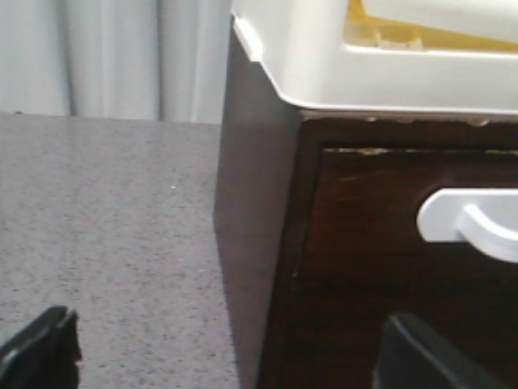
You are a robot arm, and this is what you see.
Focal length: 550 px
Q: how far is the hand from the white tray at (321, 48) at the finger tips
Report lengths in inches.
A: 6.3 inches
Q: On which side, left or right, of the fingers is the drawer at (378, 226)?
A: right
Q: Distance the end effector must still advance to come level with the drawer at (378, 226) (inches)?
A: 6.0 inches
